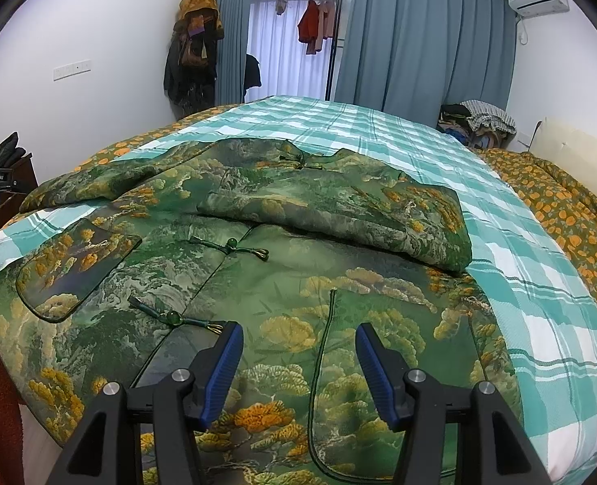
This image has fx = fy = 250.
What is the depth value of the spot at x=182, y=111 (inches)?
I'd say 83.9 in.
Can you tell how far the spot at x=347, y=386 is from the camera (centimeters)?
It's roughly 12.6 cm from the lens.
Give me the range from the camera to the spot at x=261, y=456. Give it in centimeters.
8.8 cm from the camera.
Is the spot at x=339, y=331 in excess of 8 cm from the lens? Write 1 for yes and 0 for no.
1
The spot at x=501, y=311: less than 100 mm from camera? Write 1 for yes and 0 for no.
0
